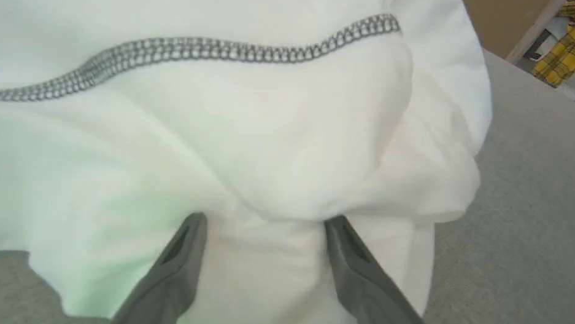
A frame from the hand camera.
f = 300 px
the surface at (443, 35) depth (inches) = 5
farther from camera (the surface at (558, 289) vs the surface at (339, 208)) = surface at (558, 289)
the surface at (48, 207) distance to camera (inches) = 4
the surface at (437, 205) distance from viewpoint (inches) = 5
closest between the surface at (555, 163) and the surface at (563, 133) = surface at (555, 163)
